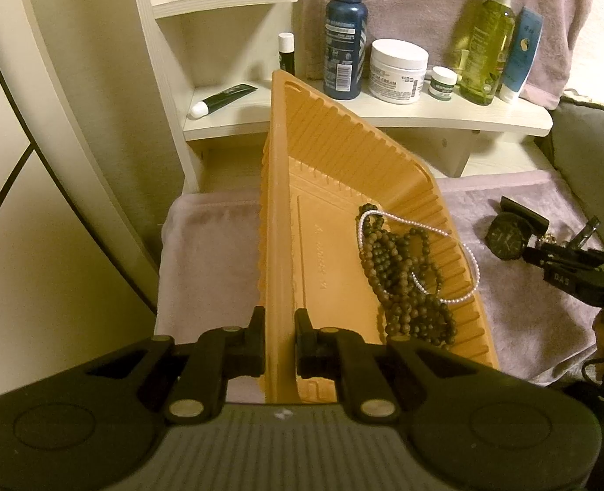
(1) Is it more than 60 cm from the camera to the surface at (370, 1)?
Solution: no
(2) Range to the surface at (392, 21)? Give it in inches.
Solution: 11.5 in
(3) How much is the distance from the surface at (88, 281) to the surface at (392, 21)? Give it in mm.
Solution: 562 mm
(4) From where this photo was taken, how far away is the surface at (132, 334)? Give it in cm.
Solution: 58.7 cm
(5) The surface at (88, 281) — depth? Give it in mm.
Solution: 442 mm
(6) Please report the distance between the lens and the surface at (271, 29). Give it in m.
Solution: 0.304 m
